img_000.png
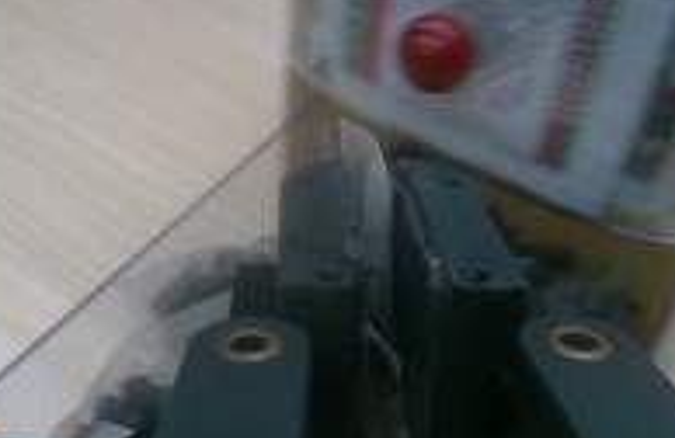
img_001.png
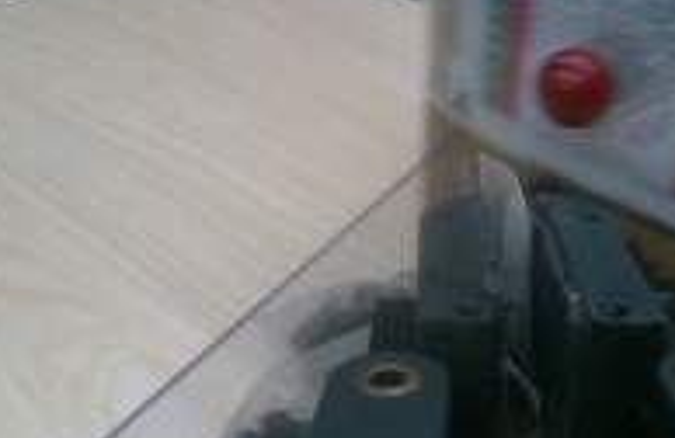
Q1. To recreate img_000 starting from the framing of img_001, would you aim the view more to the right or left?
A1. Right

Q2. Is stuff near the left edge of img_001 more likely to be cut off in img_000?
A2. Yes

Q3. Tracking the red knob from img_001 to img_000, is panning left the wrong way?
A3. No

